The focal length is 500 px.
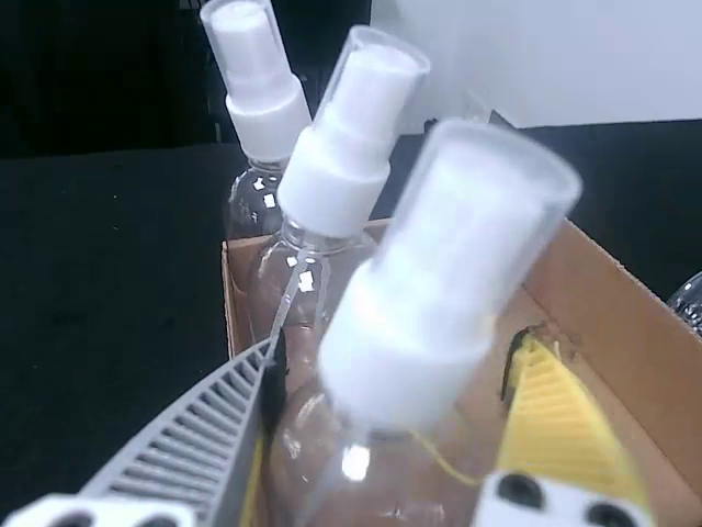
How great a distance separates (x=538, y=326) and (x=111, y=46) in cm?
48.9

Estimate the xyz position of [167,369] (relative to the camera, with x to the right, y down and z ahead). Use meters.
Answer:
(-0.081, 0.052, 0.236)

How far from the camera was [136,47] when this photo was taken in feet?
1.731

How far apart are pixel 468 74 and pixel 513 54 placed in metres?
0.235

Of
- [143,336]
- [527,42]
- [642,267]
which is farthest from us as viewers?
[527,42]

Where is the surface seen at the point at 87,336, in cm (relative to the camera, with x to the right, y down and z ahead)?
(-12.6, 3.9, 25.1)

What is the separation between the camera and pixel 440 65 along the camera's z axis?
4.781 ft

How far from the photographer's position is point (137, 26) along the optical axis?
51.7cm

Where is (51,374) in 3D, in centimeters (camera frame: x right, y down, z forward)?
(-13.3, 5.4, 23.1)

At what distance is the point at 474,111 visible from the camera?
1.407m

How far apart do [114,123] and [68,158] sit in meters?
0.166

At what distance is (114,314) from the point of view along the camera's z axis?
264mm

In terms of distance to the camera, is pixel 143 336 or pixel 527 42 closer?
pixel 143 336

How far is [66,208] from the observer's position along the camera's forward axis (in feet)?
1.131

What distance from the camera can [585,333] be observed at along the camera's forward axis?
0.232 m

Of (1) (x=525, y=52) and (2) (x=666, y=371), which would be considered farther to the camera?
(1) (x=525, y=52)

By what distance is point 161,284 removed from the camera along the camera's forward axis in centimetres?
28.4

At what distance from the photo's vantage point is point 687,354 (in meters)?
0.183

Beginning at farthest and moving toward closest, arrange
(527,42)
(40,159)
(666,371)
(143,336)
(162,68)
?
(527,42) → (162,68) → (40,159) → (143,336) → (666,371)

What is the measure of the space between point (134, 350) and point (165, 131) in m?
0.417

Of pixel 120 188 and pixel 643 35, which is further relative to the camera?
pixel 643 35

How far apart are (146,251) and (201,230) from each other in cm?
3.8

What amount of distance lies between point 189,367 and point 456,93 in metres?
1.426
